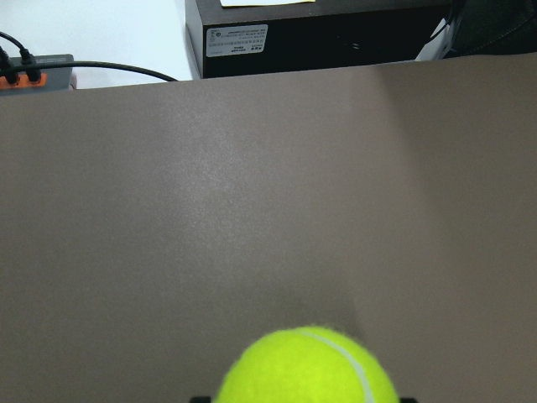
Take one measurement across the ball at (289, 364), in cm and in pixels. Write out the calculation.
Actual size ≈ 5.3 cm
Opposite edges: (233, 364), (379, 364)
Apparent size = 379 − 233 = 146 px
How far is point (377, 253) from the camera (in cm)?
20.5
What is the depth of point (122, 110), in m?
0.217
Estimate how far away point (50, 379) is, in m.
0.161
